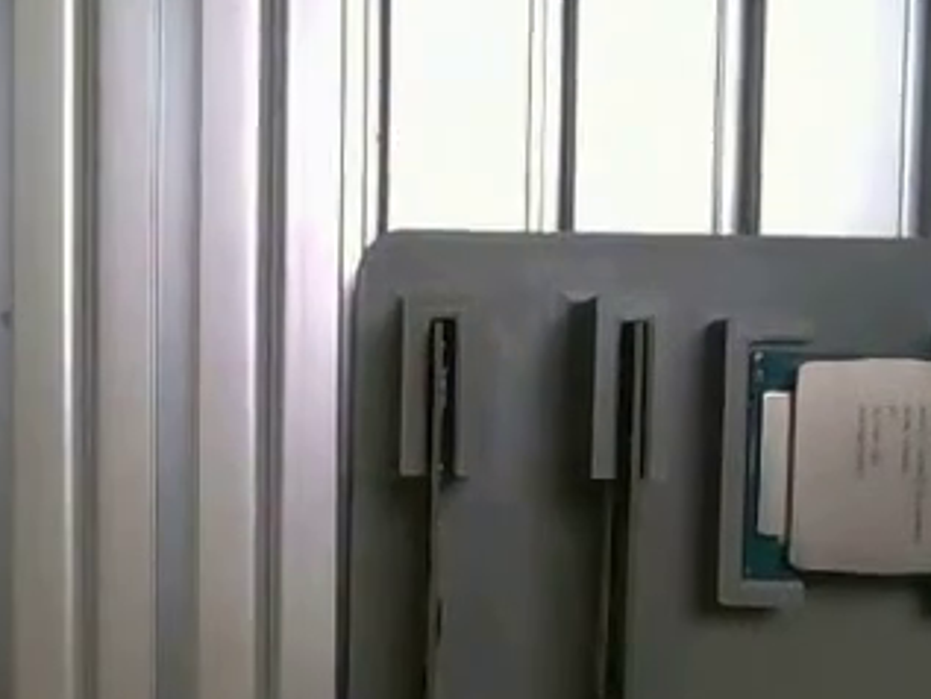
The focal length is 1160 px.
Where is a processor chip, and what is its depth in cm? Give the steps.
Location: (888, 500)
Edges: (886, 359), (886, 574)
Size in pixels = 574 - 359 = 215 px
Actual size ≈ 4.2 cm
Distance from the camera = focal length × actual size / size in pixels = 1160 × 4.2 / 215 = 22.7 cm
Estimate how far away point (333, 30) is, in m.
0.24
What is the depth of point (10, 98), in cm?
25.0
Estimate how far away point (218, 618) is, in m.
0.25
